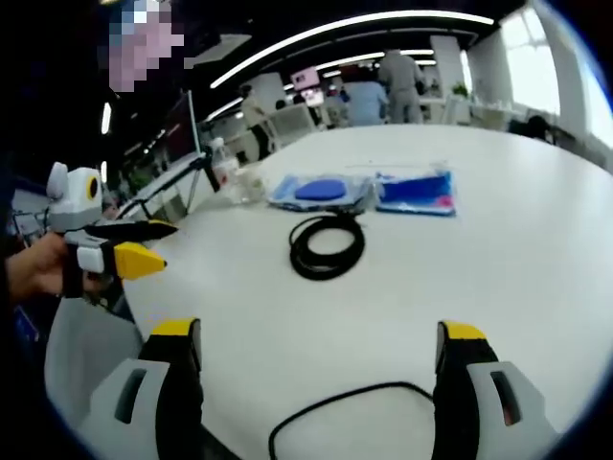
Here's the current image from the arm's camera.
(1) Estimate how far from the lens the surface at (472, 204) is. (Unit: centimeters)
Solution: 26.1 centimeters
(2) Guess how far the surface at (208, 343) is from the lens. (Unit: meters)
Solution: 0.191 meters
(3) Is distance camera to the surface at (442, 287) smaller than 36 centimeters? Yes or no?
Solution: yes
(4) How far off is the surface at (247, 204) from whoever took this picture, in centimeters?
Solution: 47.9 centimeters
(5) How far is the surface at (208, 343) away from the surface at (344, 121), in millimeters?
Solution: 5103 millimeters
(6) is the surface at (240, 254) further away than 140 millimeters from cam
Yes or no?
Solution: yes
